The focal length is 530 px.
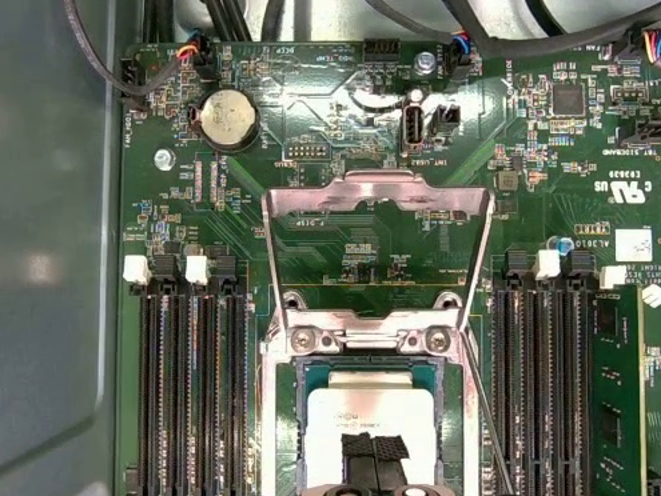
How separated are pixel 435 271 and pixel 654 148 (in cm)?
9.1

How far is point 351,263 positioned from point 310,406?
0.168 feet

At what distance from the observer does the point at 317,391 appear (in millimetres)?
178

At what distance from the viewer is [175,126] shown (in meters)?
0.19

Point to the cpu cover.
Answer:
(374, 199)

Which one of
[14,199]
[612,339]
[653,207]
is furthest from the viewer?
[653,207]

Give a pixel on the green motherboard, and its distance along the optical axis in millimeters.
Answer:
[581,192], 187 millimeters

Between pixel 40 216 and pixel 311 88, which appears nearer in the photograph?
pixel 40 216

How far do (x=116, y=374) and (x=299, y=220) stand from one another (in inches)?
3.33

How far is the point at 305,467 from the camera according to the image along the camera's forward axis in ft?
0.58

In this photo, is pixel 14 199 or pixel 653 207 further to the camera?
pixel 653 207

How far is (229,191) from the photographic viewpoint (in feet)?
0.63

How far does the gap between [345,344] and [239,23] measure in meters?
0.13

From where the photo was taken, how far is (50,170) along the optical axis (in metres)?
0.15

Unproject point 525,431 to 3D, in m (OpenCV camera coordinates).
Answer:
(0.068, 0.064, 0.181)

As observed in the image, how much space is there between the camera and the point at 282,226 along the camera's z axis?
190mm

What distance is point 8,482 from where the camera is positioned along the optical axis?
13.4 centimetres

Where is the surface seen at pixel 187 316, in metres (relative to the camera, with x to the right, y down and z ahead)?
(-0.050, 0.024, 0.185)

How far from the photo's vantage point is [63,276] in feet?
0.53
